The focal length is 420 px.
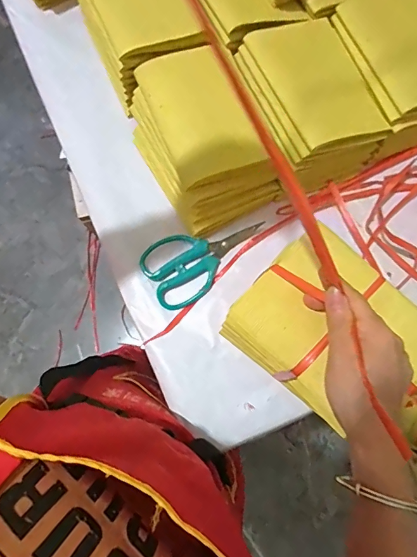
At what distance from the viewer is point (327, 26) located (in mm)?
481

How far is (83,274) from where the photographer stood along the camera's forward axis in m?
1.410

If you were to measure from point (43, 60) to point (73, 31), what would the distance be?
0.197 feet

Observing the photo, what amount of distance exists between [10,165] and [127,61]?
1204mm

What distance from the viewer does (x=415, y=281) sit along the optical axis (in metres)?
0.505

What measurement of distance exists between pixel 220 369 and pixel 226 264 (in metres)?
0.125

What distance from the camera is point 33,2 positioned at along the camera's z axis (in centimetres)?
59.6

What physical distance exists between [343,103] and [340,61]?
5.4cm

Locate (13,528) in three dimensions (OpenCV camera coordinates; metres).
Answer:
(-0.083, 0.107, 0.178)

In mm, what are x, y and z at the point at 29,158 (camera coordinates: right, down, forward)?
(-645, -433, 1503)

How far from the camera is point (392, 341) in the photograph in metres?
0.299

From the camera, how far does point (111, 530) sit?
20.9cm

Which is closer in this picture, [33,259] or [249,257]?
[249,257]

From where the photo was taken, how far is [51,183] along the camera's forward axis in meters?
1.469

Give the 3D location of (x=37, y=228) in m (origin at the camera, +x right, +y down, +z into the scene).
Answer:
(-0.595, -0.173, 1.448)

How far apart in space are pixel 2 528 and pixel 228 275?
0.366 m

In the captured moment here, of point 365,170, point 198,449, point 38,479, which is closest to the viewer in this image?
point 38,479

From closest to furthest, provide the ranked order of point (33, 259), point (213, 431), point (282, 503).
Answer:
point (213, 431) → point (282, 503) → point (33, 259)

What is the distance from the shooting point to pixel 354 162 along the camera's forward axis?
51.5cm

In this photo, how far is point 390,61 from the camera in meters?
0.467

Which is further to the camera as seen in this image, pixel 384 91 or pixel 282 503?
pixel 282 503

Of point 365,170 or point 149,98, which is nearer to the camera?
point 149,98

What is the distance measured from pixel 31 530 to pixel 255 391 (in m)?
0.325
